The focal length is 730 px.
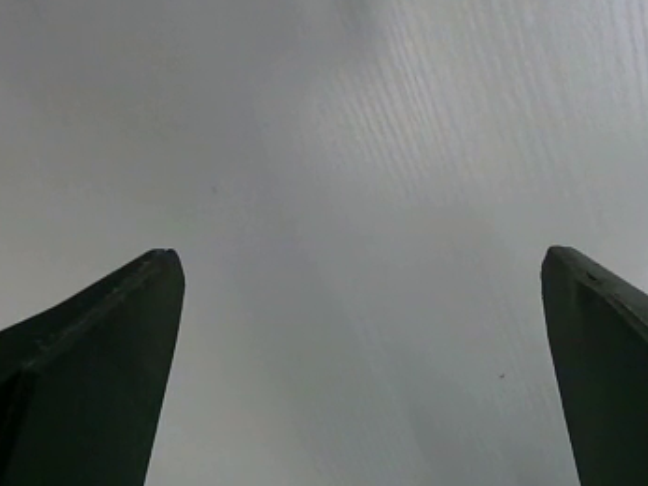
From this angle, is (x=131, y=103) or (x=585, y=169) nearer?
(x=131, y=103)

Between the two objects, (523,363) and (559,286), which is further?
(523,363)

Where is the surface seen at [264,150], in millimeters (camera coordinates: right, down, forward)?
(-22, -35, 274)

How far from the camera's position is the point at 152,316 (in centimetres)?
13.2

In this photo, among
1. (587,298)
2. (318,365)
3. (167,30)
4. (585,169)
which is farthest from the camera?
(318,365)

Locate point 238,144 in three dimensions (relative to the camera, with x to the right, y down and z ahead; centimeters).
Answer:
(-3.2, -3.7, 27.2)

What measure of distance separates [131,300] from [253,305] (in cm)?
18.6

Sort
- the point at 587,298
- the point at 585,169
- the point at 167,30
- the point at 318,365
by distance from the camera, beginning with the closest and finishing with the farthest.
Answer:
1. the point at 587,298
2. the point at 167,30
3. the point at 585,169
4. the point at 318,365

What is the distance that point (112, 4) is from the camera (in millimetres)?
246

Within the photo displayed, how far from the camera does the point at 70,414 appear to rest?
9.8 cm

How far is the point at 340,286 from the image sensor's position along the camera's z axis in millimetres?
303

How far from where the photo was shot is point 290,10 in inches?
9.86

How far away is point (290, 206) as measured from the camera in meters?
0.285

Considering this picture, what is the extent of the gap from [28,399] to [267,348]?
0.756 feet

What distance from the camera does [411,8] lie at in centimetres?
25.3

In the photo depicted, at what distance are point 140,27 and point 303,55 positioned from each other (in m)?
0.057

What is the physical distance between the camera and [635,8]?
0.258 m

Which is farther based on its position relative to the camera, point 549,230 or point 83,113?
point 549,230

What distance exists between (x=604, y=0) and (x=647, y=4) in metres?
0.017

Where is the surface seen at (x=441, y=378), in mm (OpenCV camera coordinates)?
(53, 60, 329)

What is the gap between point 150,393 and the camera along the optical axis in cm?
13.3

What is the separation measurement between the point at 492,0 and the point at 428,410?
182mm

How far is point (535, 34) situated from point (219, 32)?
11.5 cm
